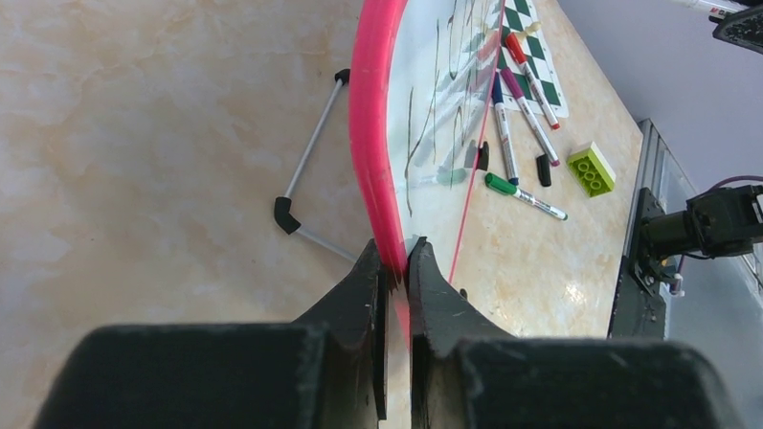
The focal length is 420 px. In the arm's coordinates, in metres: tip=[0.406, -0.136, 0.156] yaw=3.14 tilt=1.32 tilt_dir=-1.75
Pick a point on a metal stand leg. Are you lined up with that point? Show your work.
Metal stand leg: pixel (289, 223)
Spot straight below the gripper: (266, 304)
Offset right in the picture: about 0.007 m
Offset up in the picture: about 0.054 m
Picture right, in the arm's axes = (cos(yaw), sin(yaw)) = (cos(3.14), sin(3.14)) = (-1.000, 0.002)
Picture up, in the arm's axes = (-sin(yaw), cos(yaw)) = (-0.002, -1.000)
Move = offset right * picture right + offset up * picture up = 0.007 * (-1.000, 0.002) + 0.054 * (-0.002, -1.000) = (-0.007, -0.054) m
New position = tip + move = (0.406, -0.136) + (-0.007, -0.054) = (0.399, -0.190) m
Distance to move = sqrt((-0.007)^2 + (-0.054)^2) = 0.054 m
Lined up (within 0.02 m)? 0.054 >= 0.02, so no
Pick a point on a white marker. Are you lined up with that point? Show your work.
White marker: pixel (701, 2)
Spot straight below the gripper: (266, 304)
Offset right in the picture: about 0.179 m
Offset up in the picture: about 0.171 m
Picture right, in the arm's axes = (cos(yaw), sin(yaw)) = (cos(3.14), sin(3.14)) = (-1.000, 0.002)
Picture up, in the arm's axes = (-sin(yaw), cos(yaw)) = (-0.002, -1.000)
Move = offset right * picture right + offset up * picture up = 0.179 * (-1.000, 0.002) + 0.171 * (-0.002, -1.000) = (-0.179, -0.171) m
New position = tip + move = (0.406, -0.136) + (-0.179, -0.171) = (0.227, -0.307) m
Distance to move = sqrt((-0.179)^2 + (-0.171)^2) = 0.248 m
Lined up (within 0.02 m)? 0.248 >= 0.02, so no
